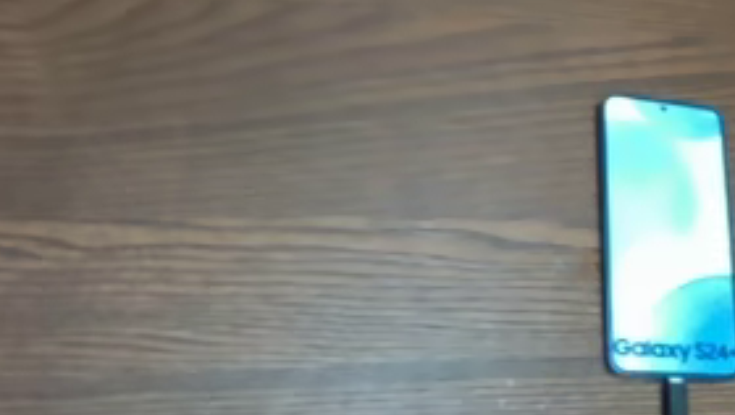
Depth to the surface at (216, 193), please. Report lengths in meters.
About 0.428 meters
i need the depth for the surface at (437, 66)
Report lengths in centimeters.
About 46.8 centimeters
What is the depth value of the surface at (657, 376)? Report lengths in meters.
About 0.417 meters
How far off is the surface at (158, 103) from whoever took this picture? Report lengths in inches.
About 17.4 inches
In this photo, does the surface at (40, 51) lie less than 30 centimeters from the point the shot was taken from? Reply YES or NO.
NO
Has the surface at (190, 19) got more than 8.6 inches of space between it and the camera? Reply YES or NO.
YES
